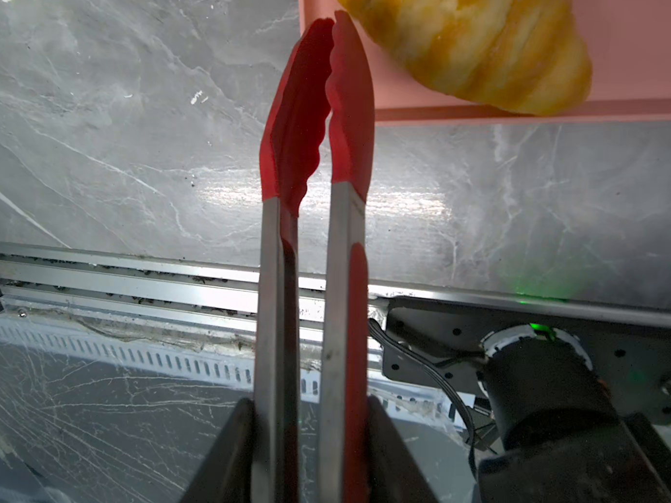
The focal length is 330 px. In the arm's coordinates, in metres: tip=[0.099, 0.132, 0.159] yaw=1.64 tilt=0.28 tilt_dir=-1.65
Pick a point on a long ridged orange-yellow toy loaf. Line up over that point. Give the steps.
Long ridged orange-yellow toy loaf: pixel (467, 10)
Where the gripper would land: (303, 412)
Offset right in the picture ≈ 0.040 m
Offset up in the picture ≈ 0.104 m
Picture right, in the arm's axes = (cos(yaw), sin(yaw)) = (cos(1.64), sin(1.64)) = (-0.069, 0.998)
Picture up, in the arm's axes = (-sin(yaw), cos(yaw)) = (-0.998, -0.069)
Move = offset right · picture right + offset up · picture up = 0.040 · (-0.069, 0.998) + 0.104 · (-0.998, -0.069) = (-0.107, 0.033) m
New position = tip + move = (0.099, 0.132) + (-0.107, 0.033) = (-0.008, 0.165) m
Length of the move = √((-0.107)² + 0.033²) = 0.112 m
Already lined up (within 0.02 m)? 0.112 ≥ 0.02, so no
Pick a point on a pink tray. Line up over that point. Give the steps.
Pink tray: pixel (661, 0)
Where the gripper would land: (303, 412)
Offset right in the picture ≈ 0.130 m
Offset up in the picture ≈ 0.112 m
Picture right, in the arm's axes = (cos(yaw), sin(yaw)) = (cos(1.64), sin(1.64)) = (-0.069, 0.998)
Picture up, in the arm's axes = (-sin(yaw), cos(yaw)) = (-0.998, -0.069)
Move = offset right · picture right + offset up · picture up = 0.130 · (-0.069, 0.998) + 0.112 · (-0.998, -0.069) = (-0.121, 0.122) m
New position = tip + move = (0.099, 0.132) + (-0.121, 0.122) = (-0.022, 0.254) m
Length of the move = √((-0.121)² + 0.122²) = 0.172 m
Already lined up (within 0.02 m)? 0.172 ≥ 0.02, so no
